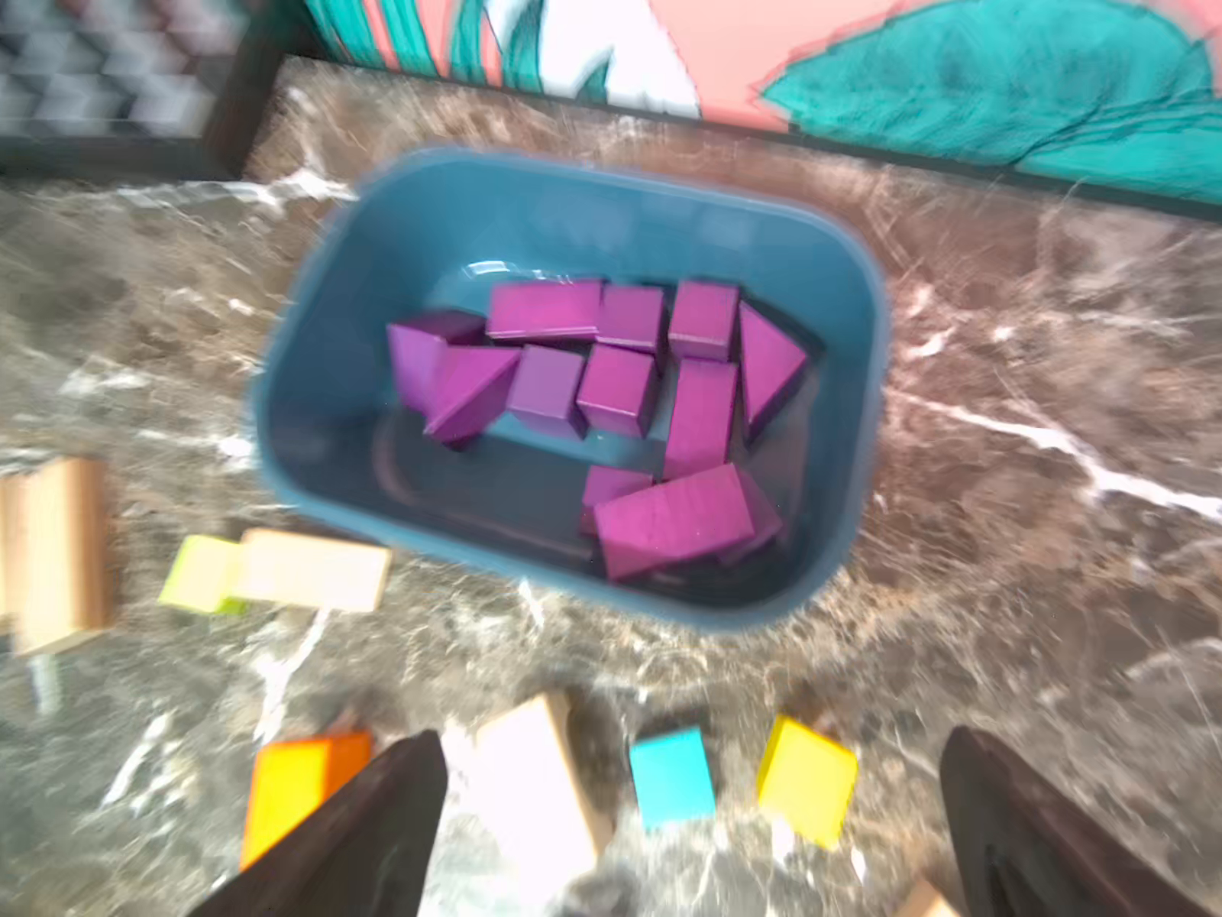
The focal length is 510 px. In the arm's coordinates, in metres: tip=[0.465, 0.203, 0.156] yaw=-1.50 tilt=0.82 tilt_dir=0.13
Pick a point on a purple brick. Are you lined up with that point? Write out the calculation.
Purple brick: at (698, 444)
Where the gripper would land if lowered straight down: (705, 714)
Gap right in the image ~ -0.002 m
Gap up in the image ~ 0.109 m
Image right, in the arm's axes = (cos(yaw), sin(yaw)) = (cos(-1.50), sin(-1.50)) = (0.071, -0.997)
Image up, in the arm's axes = (-sin(yaw), cos(yaw)) = (0.997, 0.071)
Move = gap right * image right + gap up * image up = -0.002 * (0.071, -0.997) + 0.109 * (0.997, 0.071) = (0.109, 0.010) m
Target = tip + move = (0.465, 0.203) + (0.109, 0.010) = (0.574, 0.213) m
Length of the move = sqrt(0.109**2 + 0.010**2) = 0.109 m
Lined up (within 0.02 m)? 0.109 >= 0.02, so no
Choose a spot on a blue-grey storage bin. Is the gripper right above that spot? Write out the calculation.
Blue-grey storage bin: at (458, 221)
Where the gripper would land if lowered straight down: (705, 714)
Gap right in the image ~ -0.124 m
Gap up in the image ~ 0.217 m
Image right, in the arm's axes = (cos(yaw), sin(yaw)) = (cos(-1.50), sin(-1.50)) = (0.071, -0.997)
Image up, in the arm's axes = (-sin(yaw), cos(yaw)) = (0.997, 0.071)
Move = gap right * image right + gap up * image up = -0.124 * (0.071, -0.997) + 0.217 * (0.997, 0.071) = (0.208, 0.139) m
Target = tip + move = (0.465, 0.203) + (0.208, 0.139) = (0.673, 0.342) m
Length of the move = sqrt(0.208**2 + 0.139**2) = 0.250 m
Lined up (within 0.02 m)? 0.250 >= 0.02, so no
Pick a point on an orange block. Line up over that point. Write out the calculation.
Orange block: at (301, 772)
Where the gripper would land if lowered straight down: (705, 714)
Gap right in the image ~ -0.161 m
Gap up in the image ~ -0.021 m
Image right, in the arm's axes = (cos(yaw), sin(yaw)) = (cos(-1.50), sin(-1.50)) = (0.071, -0.997)
Image up, in the arm's axes = (-sin(yaw), cos(yaw)) = (0.997, 0.071)
Move = gap right * image right + gap up * image up = -0.161 * (0.071, -0.997) + (-0.021) * (0.997, 0.071) = (-0.032, 0.159) m
Target = tip + move = (0.465, 0.203) + (-0.032, 0.159) = (0.433, 0.362) m
Length of the move = sqrt((-0.032)**2 + 0.159**2) = 0.162 m
Lined up before the move (within 0.02 m)? 0.162 >= 0.02, so no
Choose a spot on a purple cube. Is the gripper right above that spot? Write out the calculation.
Purple cube: at (616, 393)
Where the gripper would land if lowered straight down: (705, 714)
Gap right in the image ~ -0.038 m
Gap up in the image ~ 0.127 m
Image right, in the arm's axes = (cos(yaw), sin(yaw)) = (cos(-1.50), sin(-1.50)) = (0.071, -0.997)
Image up, in the arm's axes = (-sin(yaw), cos(yaw)) = (0.997, 0.071)
Move = gap right * image right + gap up * image up = -0.038 * (0.071, -0.997) + 0.127 * (0.997, 0.071) = (0.124, 0.047) m
Target = tip + move = (0.465, 0.203) + (0.124, 0.047) = (0.589, 0.250) m
Length of the move = sqrt(0.124**2 + 0.047**2) = 0.133 m
Lined up (within 0.02 m)? 0.133 >= 0.02, so no
